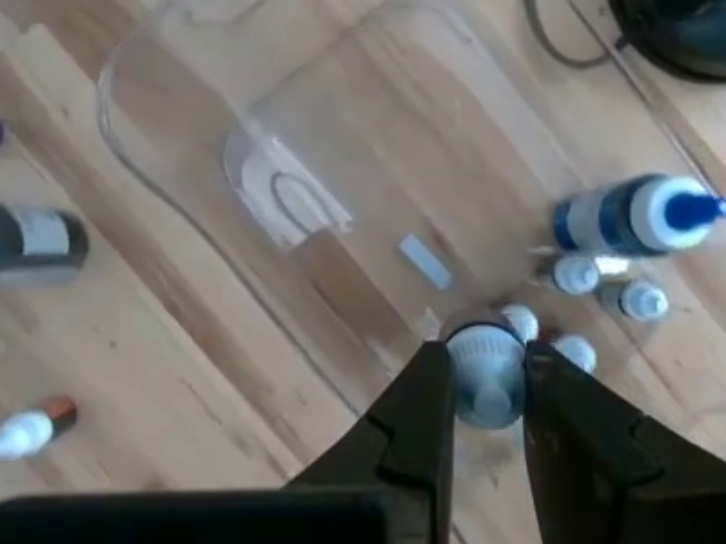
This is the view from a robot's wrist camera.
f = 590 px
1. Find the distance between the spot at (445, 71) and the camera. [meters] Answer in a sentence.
The spot at (445, 71) has a depth from the camera of 0.303 meters.
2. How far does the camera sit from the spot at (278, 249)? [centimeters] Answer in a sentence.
The depth of the spot at (278, 249) is 30.5 centimeters.
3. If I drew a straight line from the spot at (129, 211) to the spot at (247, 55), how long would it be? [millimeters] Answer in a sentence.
The straight-line distance between the spot at (129, 211) and the spot at (247, 55) is 97 millimeters.
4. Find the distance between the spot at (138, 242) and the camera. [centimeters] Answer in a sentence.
The z-distance from the camera to the spot at (138, 242) is 30.4 centimeters.
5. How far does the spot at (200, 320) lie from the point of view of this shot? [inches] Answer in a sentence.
From the lens, the spot at (200, 320) is about 12.1 inches away.
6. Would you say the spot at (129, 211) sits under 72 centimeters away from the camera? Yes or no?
yes
